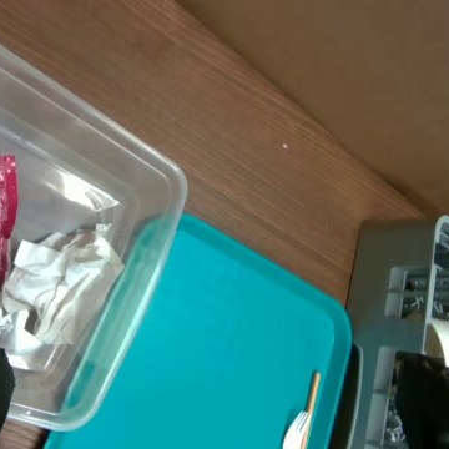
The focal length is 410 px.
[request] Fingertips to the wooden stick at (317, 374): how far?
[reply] about 421 mm
